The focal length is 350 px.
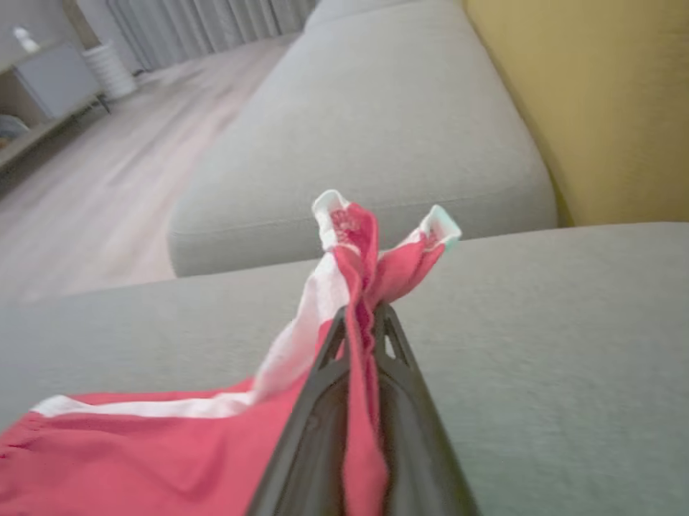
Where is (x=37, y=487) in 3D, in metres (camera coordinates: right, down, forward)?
(-0.159, 0.118, 0.173)

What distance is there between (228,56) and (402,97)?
2.98 metres

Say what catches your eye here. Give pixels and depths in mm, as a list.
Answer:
- red shorts (138, 451): 178 mm
- grey cushion (619, 345): 206 mm

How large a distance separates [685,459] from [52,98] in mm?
3027

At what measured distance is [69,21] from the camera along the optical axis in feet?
8.87

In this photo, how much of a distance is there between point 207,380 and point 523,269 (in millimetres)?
257

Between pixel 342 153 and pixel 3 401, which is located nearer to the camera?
pixel 3 401

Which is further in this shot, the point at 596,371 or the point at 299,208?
the point at 299,208

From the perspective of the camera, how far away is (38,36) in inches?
99.14

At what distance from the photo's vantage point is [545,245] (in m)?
0.30

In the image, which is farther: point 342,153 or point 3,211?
point 3,211

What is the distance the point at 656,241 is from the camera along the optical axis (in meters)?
0.27

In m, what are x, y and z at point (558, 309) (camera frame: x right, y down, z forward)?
(0.149, 0.036, 0.236)

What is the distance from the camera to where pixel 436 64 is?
681mm

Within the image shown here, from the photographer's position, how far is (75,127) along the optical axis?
8.658 ft

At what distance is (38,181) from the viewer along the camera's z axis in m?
1.98

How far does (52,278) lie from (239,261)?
1.10 m

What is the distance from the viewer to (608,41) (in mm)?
353
